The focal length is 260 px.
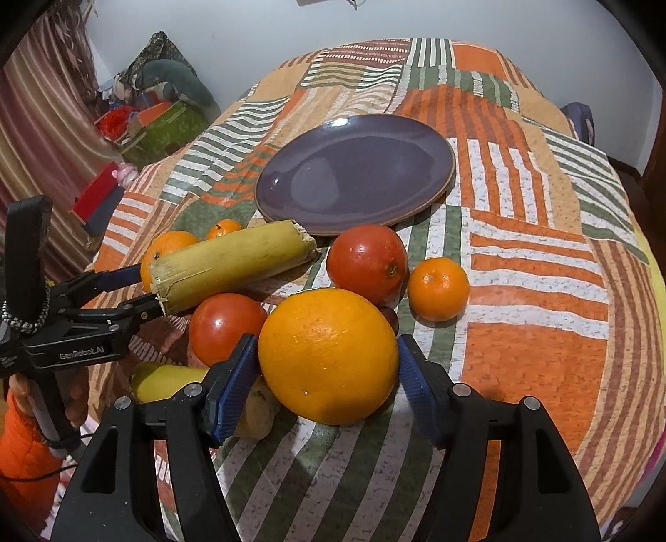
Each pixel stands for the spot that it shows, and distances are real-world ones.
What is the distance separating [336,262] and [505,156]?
211 millimetres

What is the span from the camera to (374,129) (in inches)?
9.94

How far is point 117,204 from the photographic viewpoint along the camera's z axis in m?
0.712

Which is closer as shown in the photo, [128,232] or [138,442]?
[138,442]

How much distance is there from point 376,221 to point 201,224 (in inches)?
7.79

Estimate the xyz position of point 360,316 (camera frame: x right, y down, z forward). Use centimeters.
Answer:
(1.4, 1.6, 9.9)

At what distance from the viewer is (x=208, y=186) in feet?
0.966

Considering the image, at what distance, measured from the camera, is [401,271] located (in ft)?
0.445

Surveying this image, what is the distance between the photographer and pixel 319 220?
199mm

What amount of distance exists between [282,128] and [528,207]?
32.7 centimetres

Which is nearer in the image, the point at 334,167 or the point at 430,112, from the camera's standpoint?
the point at 334,167

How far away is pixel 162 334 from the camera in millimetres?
182

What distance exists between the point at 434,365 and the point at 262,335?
0.070m

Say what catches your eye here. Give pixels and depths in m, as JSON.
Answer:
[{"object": "stickered orange", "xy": [329, 355], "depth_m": 0.091}, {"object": "mandarin", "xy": [437, 288], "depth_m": 0.120}]

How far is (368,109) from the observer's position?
30.8 centimetres

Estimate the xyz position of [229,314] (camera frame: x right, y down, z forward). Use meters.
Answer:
(-0.051, 0.020, 0.131)

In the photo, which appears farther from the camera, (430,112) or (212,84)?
(212,84)

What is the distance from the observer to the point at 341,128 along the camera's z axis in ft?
0.874
